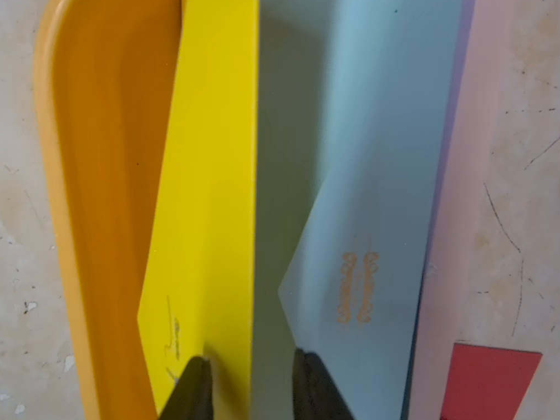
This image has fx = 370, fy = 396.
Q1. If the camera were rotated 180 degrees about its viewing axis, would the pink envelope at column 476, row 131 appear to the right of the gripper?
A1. no

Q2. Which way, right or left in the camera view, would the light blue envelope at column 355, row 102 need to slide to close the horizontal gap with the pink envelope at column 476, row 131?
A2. right

